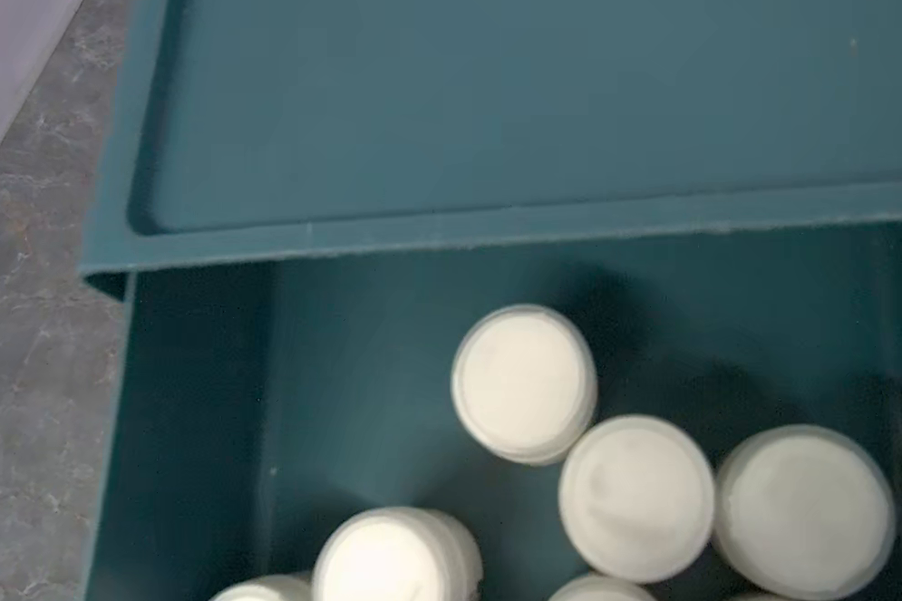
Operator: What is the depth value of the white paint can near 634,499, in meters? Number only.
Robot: 0.129
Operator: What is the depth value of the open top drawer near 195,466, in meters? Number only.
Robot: 0.151
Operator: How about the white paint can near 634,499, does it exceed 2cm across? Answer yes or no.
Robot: Yes.
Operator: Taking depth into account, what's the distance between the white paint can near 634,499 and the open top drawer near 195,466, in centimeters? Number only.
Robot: 10.6
